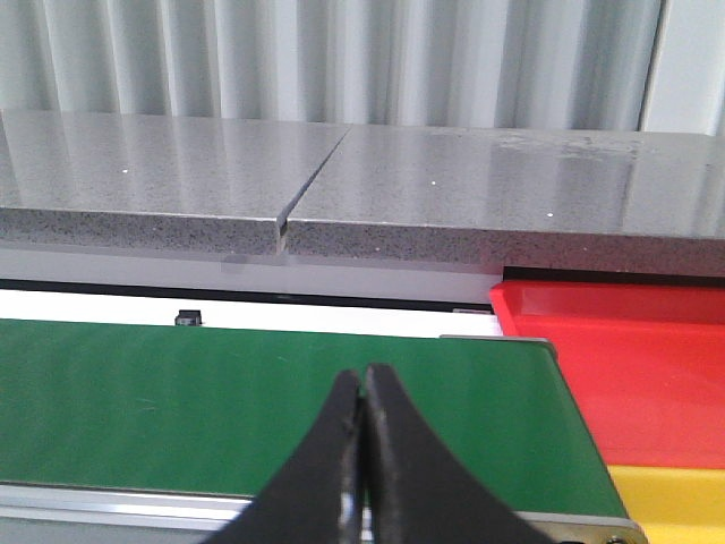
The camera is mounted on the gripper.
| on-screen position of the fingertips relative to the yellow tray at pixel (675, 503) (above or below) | above |
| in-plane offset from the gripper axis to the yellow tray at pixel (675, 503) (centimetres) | right by 18 / down by 18 |
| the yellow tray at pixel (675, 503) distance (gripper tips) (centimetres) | 30 |
